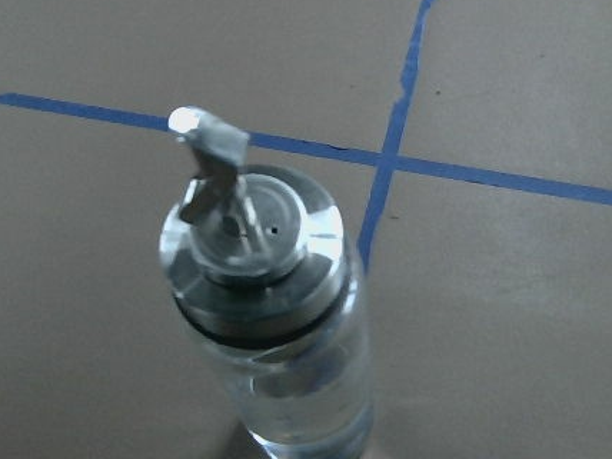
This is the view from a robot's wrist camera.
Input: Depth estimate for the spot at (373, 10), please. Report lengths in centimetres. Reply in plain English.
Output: The camera is separated from the spot at (373, 10) by 45.6 cm.
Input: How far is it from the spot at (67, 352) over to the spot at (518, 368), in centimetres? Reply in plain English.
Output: The distance of the spot at (67, 352) from the spot at (518, 368) is about 23.2 cm.
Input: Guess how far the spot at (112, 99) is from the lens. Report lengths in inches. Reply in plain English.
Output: Measured from the camera, the spot at (112, 99) is 17.2 in away.
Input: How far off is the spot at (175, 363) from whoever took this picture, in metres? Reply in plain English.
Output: The depth of the spot at (175, 363) is 0.342 m.
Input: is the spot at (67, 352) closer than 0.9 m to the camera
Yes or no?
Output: Yes
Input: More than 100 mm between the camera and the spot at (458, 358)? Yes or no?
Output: Yes
